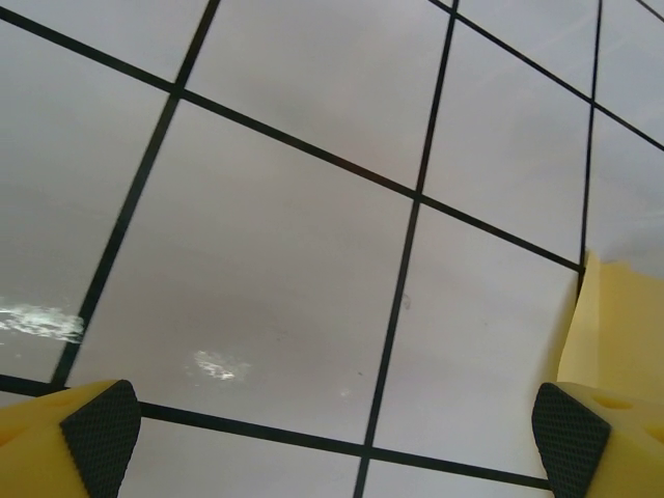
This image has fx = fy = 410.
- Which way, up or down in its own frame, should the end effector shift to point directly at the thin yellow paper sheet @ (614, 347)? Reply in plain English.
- In gripper coordinates, pointing straight at the thin yellow paper sheet @ (614, 347) requires the gripper to move down.
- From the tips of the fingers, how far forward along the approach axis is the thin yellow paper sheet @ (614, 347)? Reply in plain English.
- Only counting the approach direction, the thin yellow paper sheet @ (614, 347) is forward of the fingertip plane by 0.09 meters.
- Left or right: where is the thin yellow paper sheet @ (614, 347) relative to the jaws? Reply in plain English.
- To reach the thin yellow paper sheet @ (614, 347), the hand has to go right.
